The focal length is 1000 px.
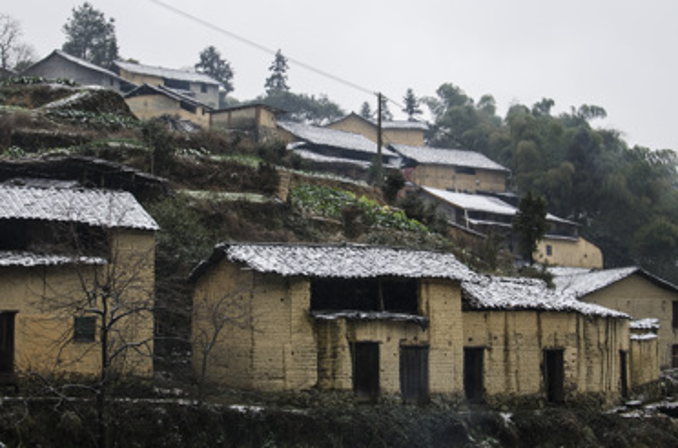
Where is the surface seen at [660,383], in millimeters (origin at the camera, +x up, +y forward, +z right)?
(-5672, 36065, 11467)

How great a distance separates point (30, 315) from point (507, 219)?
127 ft

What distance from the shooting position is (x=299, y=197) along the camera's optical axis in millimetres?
43130

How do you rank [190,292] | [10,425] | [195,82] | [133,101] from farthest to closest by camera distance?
1. [195,82]
2. [133,101]
3. [190,292]
4. [10,425]

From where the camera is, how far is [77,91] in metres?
48.5

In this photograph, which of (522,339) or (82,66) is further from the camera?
(82,66)

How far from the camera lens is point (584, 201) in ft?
212

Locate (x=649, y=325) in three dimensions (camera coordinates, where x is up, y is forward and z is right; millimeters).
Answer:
(-3718, 37197, 11456)

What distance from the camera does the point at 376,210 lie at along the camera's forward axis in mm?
44573

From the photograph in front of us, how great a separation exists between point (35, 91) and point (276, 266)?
27.2 meters

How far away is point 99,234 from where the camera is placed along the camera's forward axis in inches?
987

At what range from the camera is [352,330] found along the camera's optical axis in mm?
25905

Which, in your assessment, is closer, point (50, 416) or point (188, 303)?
point (50, 416)

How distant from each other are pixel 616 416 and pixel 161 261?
571 inches

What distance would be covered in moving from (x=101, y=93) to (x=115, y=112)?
1.20 meters

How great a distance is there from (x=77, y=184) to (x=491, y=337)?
14002mm

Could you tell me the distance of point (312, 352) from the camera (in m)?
25.4

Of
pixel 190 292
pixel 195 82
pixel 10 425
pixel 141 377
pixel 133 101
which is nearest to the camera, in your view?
pixel 10 425

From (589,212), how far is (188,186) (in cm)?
3311

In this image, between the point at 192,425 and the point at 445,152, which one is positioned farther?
the point at 445,152

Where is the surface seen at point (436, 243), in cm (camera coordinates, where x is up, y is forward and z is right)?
(-81, 4292, 417)

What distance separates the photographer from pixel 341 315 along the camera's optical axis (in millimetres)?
25571

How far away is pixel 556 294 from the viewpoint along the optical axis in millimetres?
32193
